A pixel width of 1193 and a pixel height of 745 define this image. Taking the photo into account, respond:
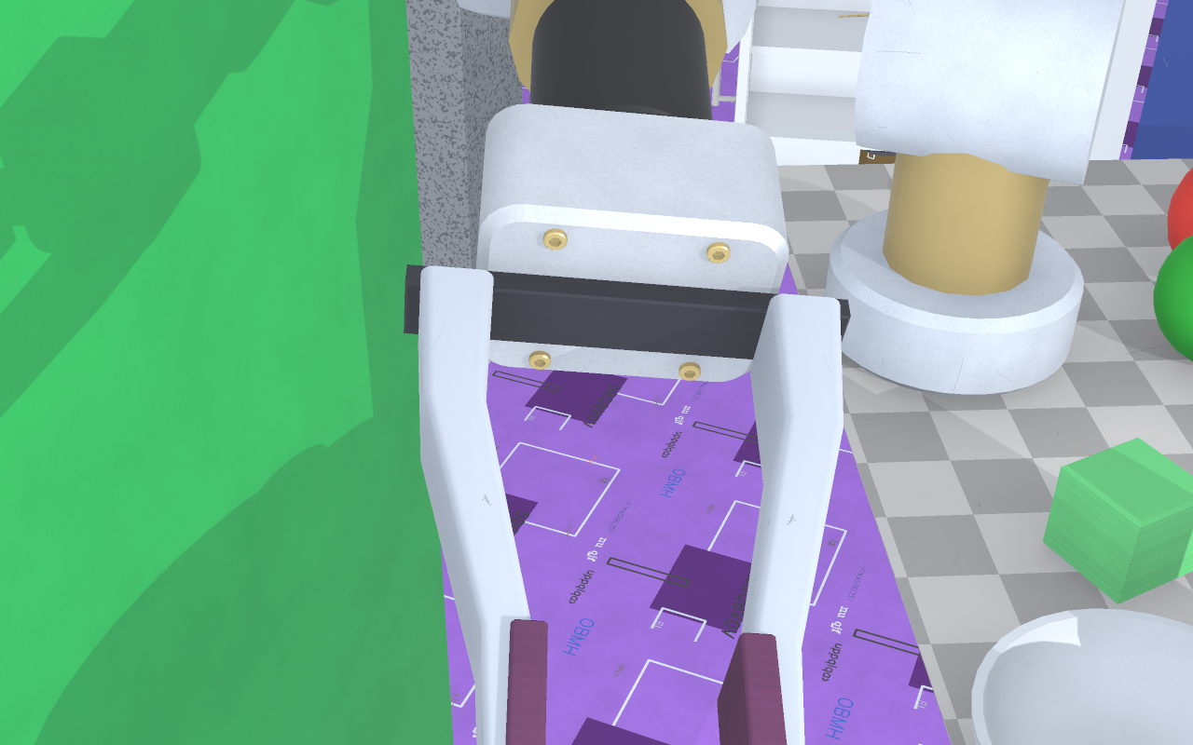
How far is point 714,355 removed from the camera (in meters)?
0.32

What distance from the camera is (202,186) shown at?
53.9 cm

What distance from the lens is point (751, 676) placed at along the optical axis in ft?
0.79

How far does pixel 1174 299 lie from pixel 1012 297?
6.2 cm

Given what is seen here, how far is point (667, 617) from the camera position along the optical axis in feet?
5.69

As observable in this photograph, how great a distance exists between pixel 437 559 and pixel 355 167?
0.27 metres

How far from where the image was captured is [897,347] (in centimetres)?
54.1

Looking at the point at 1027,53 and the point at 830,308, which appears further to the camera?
the point at 1027,53

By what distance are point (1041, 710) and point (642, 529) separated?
4.809 ft

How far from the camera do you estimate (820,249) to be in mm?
641

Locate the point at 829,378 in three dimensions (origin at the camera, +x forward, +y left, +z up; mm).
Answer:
(289, -46, -1)

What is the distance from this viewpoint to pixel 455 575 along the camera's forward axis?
0.867 ft

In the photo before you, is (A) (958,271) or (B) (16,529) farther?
(A) (958,271)

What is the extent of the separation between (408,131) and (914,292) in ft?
0.86

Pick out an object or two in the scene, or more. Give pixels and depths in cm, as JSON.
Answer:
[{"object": "cube", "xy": [1124, 520], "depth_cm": 44.1}]

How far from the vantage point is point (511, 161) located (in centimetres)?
30.5

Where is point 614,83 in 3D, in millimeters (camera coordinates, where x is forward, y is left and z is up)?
(330, -4, 66)

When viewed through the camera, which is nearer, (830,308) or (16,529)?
(830,308)
